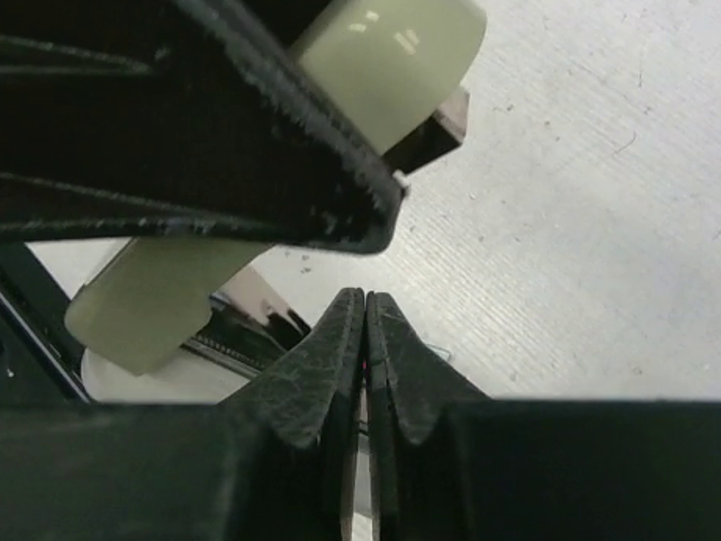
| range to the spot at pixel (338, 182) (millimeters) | 78 |
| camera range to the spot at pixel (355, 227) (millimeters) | 83 |
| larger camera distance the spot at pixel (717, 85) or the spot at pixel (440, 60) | spot at pixel (717, 85) |
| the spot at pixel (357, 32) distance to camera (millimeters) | 74 |
